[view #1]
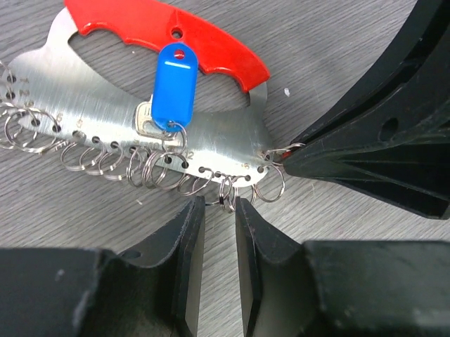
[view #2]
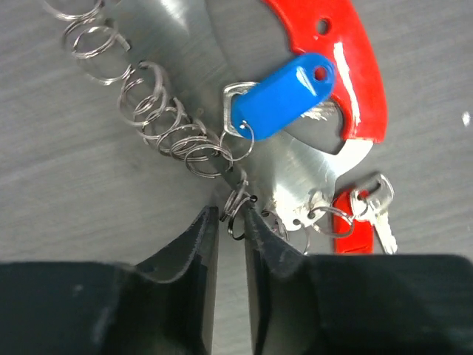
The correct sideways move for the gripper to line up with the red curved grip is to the right.
